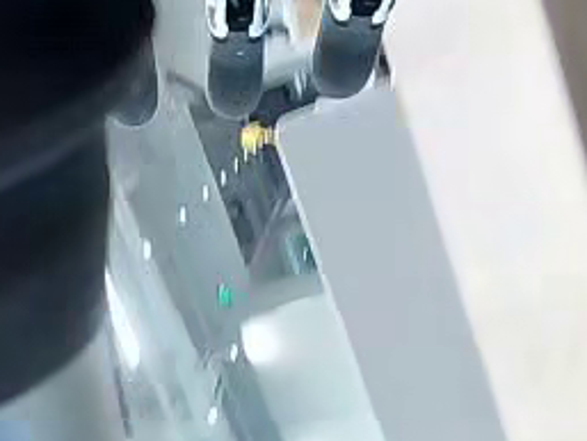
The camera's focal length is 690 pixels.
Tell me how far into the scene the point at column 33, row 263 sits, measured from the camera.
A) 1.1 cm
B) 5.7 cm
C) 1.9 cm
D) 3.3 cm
B
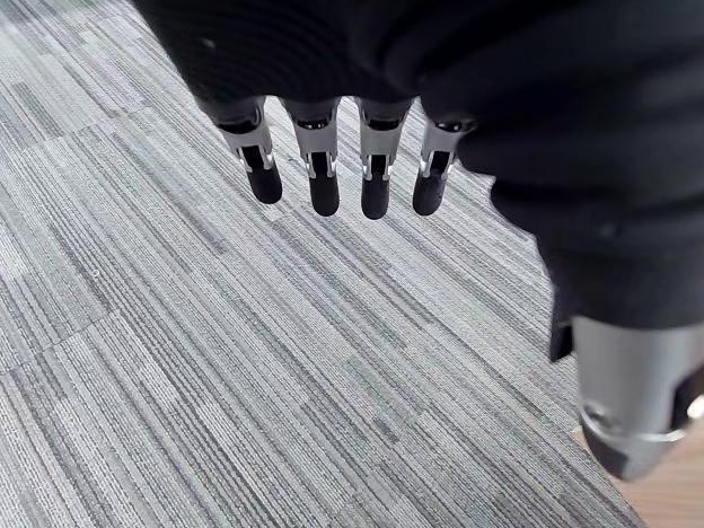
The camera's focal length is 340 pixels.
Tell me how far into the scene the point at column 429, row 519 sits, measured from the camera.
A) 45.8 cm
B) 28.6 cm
A
